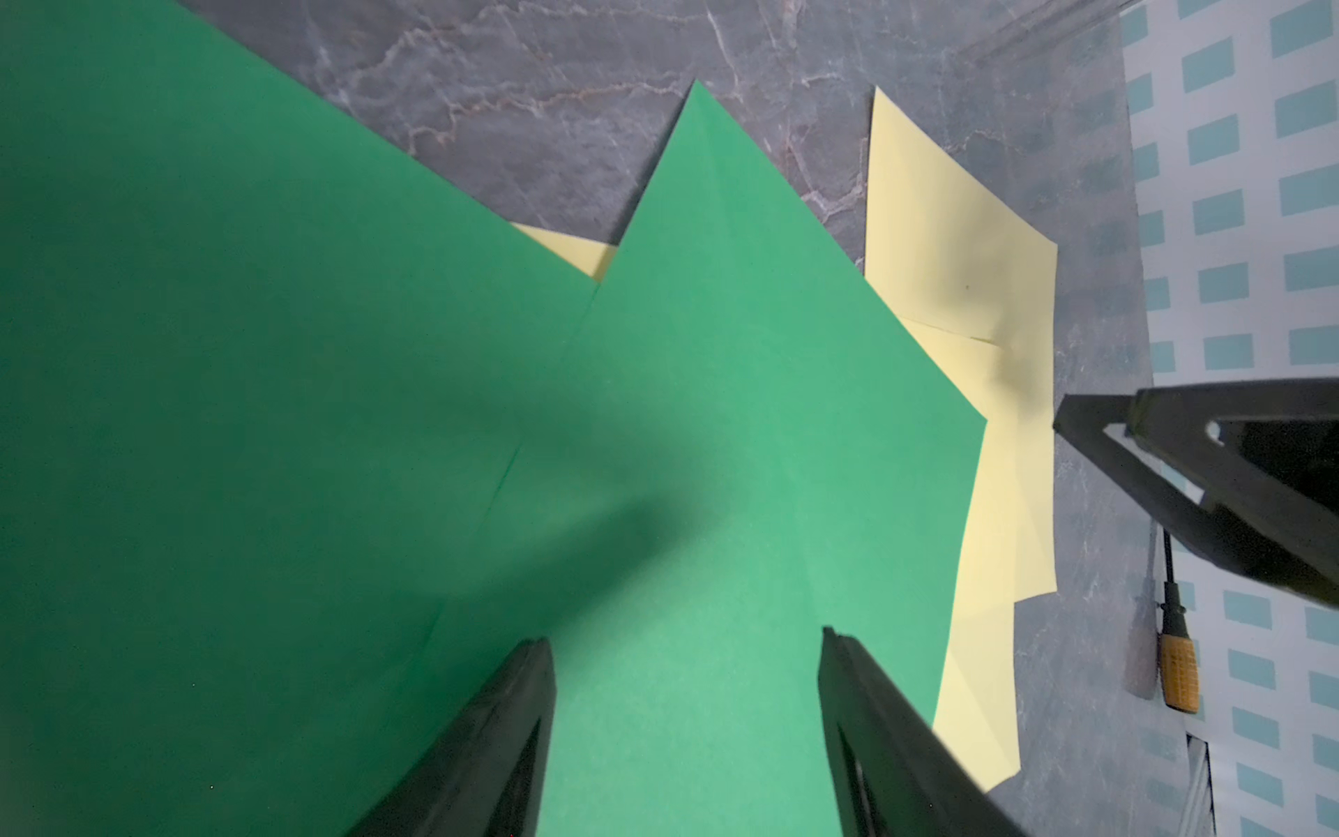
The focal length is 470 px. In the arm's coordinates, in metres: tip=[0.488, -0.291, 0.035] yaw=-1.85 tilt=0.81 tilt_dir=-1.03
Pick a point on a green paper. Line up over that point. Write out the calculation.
Green paper: pixel (741, 364)
Spot straight below the gripper: (634, 643)
Error right in the image ≈ 0.033 m
Error up in the image ≈ 0.065 m
Image right, in the arm's axes = (cos(yaw), sin(yaw)) = (cos(-1.85), sin(-1.85)) = (-0.276, -0.961)
Image up, in the arm's axes = (-sin(yaw), cos(yaw)) = (0.961, -0.276)
Move = error right · image right + error up · image up = 0.033 · (-0.276, -0.961) + 0.065 · (0.961, -0.276) = (0.053, -0.050) m
New position = tip + move = (0.488, -0.291) + (0.053, -0.050) = (0.541, -0.341) m
Distance to move = √(0.053² + (-0.050)²) = 0.073 m
Lined up before the move (within 0.02 m)? 0.073 ≥ 0.02, so no
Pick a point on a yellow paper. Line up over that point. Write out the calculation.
Yellow paper: pixel (959, 266)
Spot straight below the gripper: (634, 643)
Error right in the image ≈ 0.166 m
Error up in the image ≈ 0.119 m
Image right, in the arm's axes = (cos(yaw), sin(yaw)) = (cos(-1.85), sin(-1.85)) = (-0.276, -0.961)
Image up, in the arm's axes = (-sin(yaw), cos(yaw)) = (0.961, -0.276)
Move = error right · image right + error up · image up = 0.166 · (-0.276, -0.961) + 0.119 · (0.961, -0.276) = (0.069, -0.192) m
New position = tip + move = (0.488, -0.291) + (0.069, -0.192) = (0.557, -0.483) m
Distance to move = √(0.069² + (-0.192)²) = 0.204 m
Lined up before the move (within 0.02 m)? 0.204 ≥ 0.02, so no
